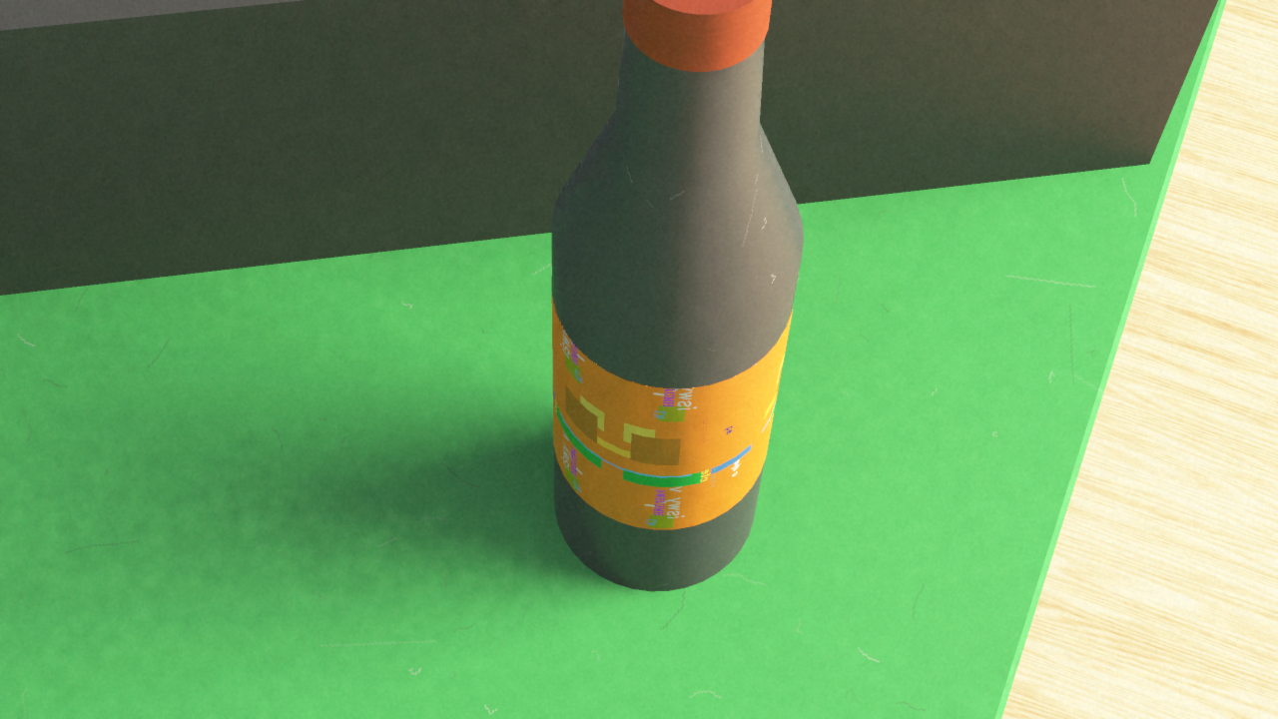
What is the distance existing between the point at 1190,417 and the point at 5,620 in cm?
101.2

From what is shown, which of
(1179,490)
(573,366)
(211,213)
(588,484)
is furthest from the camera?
(1179,490)

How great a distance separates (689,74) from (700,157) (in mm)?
26

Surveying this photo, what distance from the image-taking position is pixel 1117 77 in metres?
0.61

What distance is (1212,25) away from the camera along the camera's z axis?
684mm

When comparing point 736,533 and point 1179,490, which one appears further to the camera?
point 1179,490

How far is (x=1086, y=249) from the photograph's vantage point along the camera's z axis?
2.073 feet

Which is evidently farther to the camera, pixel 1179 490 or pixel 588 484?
pixel 1179 490

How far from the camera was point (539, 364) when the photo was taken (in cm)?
60.2

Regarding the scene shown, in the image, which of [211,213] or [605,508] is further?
[211,213]

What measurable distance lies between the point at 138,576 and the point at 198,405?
0.06 metres

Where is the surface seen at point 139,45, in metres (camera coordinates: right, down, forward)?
(-0.134, -0.084, 0.523)

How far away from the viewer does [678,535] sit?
0.53m

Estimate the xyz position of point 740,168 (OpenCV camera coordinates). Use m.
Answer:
(0.022, -0.042, 0.422)

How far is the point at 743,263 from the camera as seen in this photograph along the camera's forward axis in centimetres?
43.8

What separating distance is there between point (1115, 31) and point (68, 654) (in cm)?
35.7

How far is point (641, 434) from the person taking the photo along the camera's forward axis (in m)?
0.49

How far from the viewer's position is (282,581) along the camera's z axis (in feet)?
1.84

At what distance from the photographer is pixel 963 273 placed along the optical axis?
62.5 centimetres

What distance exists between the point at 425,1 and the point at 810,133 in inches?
5.46

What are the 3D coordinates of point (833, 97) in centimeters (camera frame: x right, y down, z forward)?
(5.9, -8.0, 59.2)

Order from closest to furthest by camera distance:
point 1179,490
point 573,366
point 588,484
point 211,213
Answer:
point 573,366
point 588,484
point 211,213
point 1179,490
